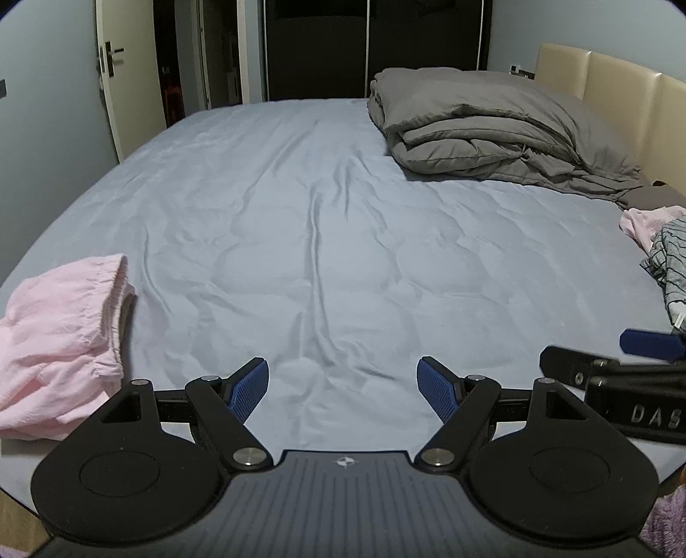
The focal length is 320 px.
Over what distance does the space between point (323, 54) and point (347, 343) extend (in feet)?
7.797

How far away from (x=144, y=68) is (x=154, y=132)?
0.553 m

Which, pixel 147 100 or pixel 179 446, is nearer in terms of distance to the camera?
pixel 179 446

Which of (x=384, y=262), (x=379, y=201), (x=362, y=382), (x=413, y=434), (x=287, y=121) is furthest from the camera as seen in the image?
(x=287, y=121)

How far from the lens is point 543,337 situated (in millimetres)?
326

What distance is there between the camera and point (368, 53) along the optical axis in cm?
189.4

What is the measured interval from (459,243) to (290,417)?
0.352 meters

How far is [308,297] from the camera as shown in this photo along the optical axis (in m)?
0.367

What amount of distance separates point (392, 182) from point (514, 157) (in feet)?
1.099

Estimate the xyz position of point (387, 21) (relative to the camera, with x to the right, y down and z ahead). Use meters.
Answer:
(0.313, -1.936, 1.718)

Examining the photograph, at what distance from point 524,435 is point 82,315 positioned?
345 millimetres

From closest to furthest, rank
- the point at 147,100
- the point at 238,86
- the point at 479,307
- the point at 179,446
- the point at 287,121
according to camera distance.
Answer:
the point at 179,446, the point at 479,307, the point at 287,121, the point at 147,100, the point at 238,86

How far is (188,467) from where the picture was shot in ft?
0.172

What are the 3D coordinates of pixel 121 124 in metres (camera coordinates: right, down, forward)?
(-1.436, -1.050, 1.482)

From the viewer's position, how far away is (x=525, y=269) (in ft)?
1.391

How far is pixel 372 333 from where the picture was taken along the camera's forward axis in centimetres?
33.1

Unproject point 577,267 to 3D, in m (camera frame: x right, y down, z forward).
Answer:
(0.391, -0.035, 0.434)

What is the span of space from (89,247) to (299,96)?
2.174 metres

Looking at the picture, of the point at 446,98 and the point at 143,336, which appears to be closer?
the point at 143,336

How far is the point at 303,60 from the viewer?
192.6 cm

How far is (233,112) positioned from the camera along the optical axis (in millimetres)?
1213

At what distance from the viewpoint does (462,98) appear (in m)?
0.651

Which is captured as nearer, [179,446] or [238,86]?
[179,446]
